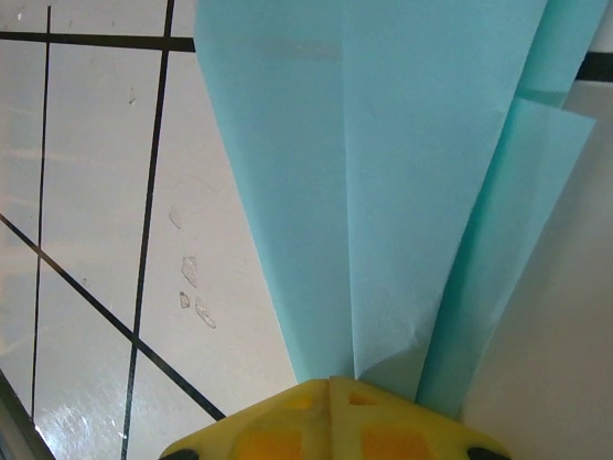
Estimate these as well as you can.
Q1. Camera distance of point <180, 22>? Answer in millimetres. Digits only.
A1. 129

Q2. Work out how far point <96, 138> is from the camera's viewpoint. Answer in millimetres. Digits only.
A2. 170

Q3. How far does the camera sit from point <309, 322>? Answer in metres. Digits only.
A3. 0.099

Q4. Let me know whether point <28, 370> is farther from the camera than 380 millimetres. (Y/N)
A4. N.

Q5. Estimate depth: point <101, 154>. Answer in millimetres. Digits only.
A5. 167

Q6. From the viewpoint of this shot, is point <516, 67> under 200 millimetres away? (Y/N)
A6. Y.

